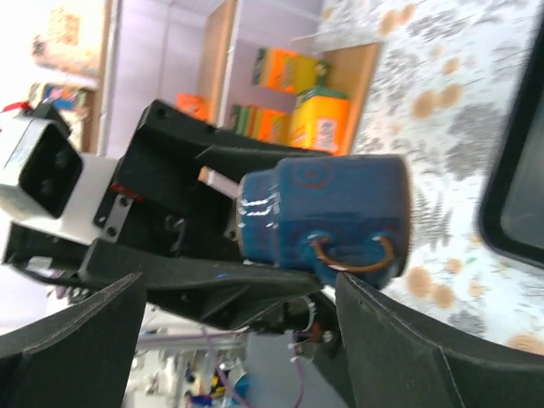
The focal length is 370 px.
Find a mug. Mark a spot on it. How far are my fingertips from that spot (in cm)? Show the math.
Where the fingertips would meet: at (240, 277), depth: about 14.9 cm
Mug: at (323, 215), depth: about 16.9 cm
Forward = object depth - fingertip depth = 16.9 - 14.9 = 2.0 cm
Right of the fingertips: about 3.8 cm
Down from the fingertips: about -2.6 cm
Total distance = sqrt(forward^2 + right^2 + down^2) = sqrt(2.0^2 + 3.8^2 + (-2.6)^2) = 5.0 cm
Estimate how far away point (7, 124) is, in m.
0.18
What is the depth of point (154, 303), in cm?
20.6
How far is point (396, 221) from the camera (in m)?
0.16
